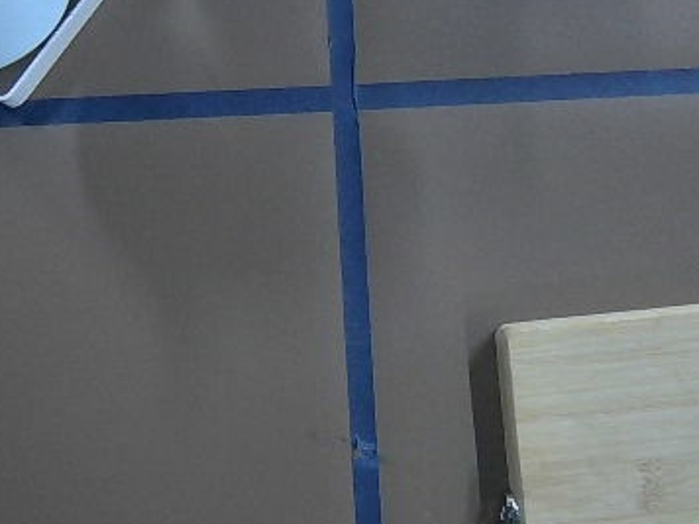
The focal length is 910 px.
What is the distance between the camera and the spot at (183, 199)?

approximately 34.3 centimetres

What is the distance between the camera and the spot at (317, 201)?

approximately 34.5 centimetres

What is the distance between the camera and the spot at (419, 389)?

approximately 34.4 centimetres

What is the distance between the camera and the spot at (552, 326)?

approximately 33.4 centimetres

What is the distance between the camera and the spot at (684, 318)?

approximately 33.5 centimetres

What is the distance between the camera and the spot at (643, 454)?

approximately 33.2 centimetres

